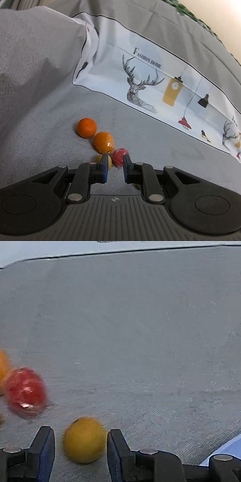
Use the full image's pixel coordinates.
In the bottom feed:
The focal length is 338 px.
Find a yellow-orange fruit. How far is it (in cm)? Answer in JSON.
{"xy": [84, 440], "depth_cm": 19.3}
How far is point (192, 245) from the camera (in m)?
0.368
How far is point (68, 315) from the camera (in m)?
0.314
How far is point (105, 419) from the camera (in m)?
0.224
